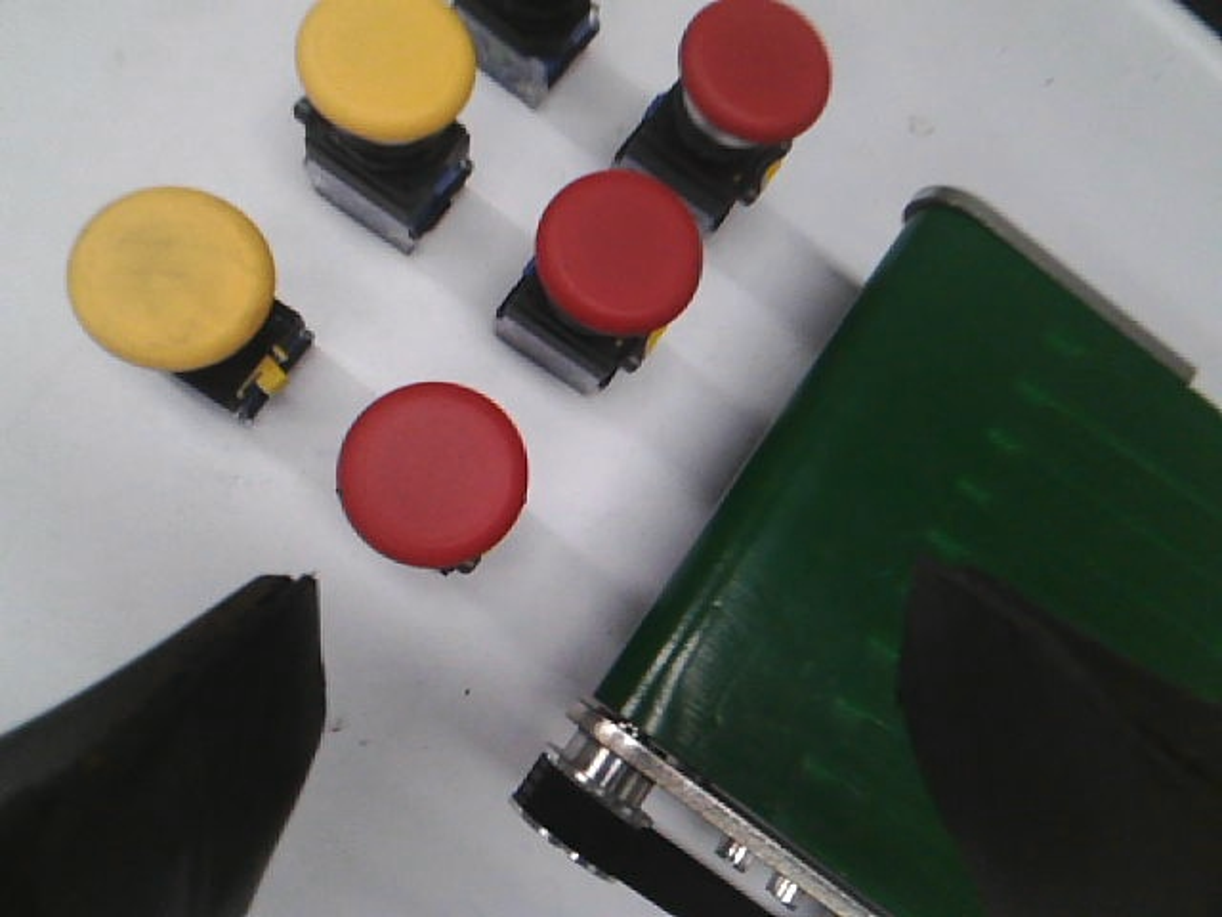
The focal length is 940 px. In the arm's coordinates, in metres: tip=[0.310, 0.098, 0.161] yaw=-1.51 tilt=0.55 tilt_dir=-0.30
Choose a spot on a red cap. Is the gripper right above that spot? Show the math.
Red cap: at (753, 58)
Spot straight below the gripper: (476, 616)
Gap right in the picture ≈ 0.051 m
Gap up in the picture ≈ 0.136 m
Picture right, in the arm's axes = (cos(yaw), sin(yaw)) = (cos(-1.51), sin(-1.51)) = (0.061, -0.998)
Picture up, in the arm's axes = (-sin(yaw), cos(yaw)) = (0.998, 0.061)
Move = gap right × picture right + gap up × picture up = 0.051 × (0.061, -0.998) + 0.136 × (0.998, 0.061) = (0.139, -0.043) m
Goal = tip + move = (0.310, 0.098) + (0.139, -0.043) = (0.449, 0.055) m
Length of the move = √(0.139² + (-0.043)²) = 0.145 m
Lined up (within 0.02 m)? 0.145 ≥ 0.02, so no
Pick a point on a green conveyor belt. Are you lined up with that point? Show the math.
Green conveyor belt: at (978, 425)
Spot straight below the gripper: (476, 616)
Gap right in the picture ≈ 0.110 m
Gap up in the picture ≈ 0.051 m
Picture right, in the arm's axes = (cos(yaw), sin(yaw)) = (cos(-1.51), sin(-1.51)) = (0.061, -0.998)
Picture up, in the arm's axes = (-sin(yaw), cos(yaw)) = (0.998, 0.061)
Move = gap right × picture right + gap up × picture up = 0.110 × (0.061, -0.998) + 0.051 × (0.998, 0.061) = (0.058, -0.107) m
Goal = tip + move = (0.310, 0.098) + (0.058, -0.107) = (0.368, -0.009) m
Length of the move = √(0.058² + (-0.107)²) = 0.122 m
Lined up (within 0.02 m)? 0.122 ≥ 0.02, so no
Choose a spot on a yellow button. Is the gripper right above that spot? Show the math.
Yellow button: at (172, 272)
Spot straight below the gripper: (476, 616)
Gap right in the picture ≈ -0.071 m
Gap up in the picture ≈ 0.069 m
Picture right, in the arm's axes = (cos(yaw), sin(yaw)) = (cos(-1.51), sin(-1.51)) = (0.061, -0.998)
Picture up, in the arm's axes = (-sin(yaw), cos(yaw)) = (0.998, 0.061)
Move = gap right × picture right + gap up × picture up = -0.071 × (0.061, -0.998) + 0.069 × (0.998, 0.061) = (0.065, 0.075) m
Goal = tip + move = (0.310, 0.098) + (0.065, 0.075) = (0.375, 0.173) m
Length of the move = √(0.065² + 0.075²) = 0.099 m
Lined up (within 0.02 m)? 0.099 ≥ 0.02, so no
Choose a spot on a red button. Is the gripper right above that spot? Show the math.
Red button: at (430, 476)
Spot straight below the gripper: (476, 616)
Gap right in the picture ≈ -0.019 m
Gap up in the picture ≈ 0.032 m
Picture right, in the arm's axes = (cos(yaw), sin(yaw)) = (cos(-1.51), sin(-1.51)) = (0.061, -0.998)
Picture up, in the arm's axes = (-sin(yaw), cos(yaw)) = (0.998, 0.061)
Move = gap right × picture right + gap up × picture up = -0.019 × (0.061, -0.998) + 0.032 × (0.998, 0.061) = (0.031, 0.021) m
Goal = tip + move = (0.310, 0.098) + (0.031, 0.021) = (0.341, 0.119) m
Length of the move = √(0.031² + 0.021²) = 0.037 m
Lined up (within 0.02 m)? 0.037 ≥ 0.02, so no
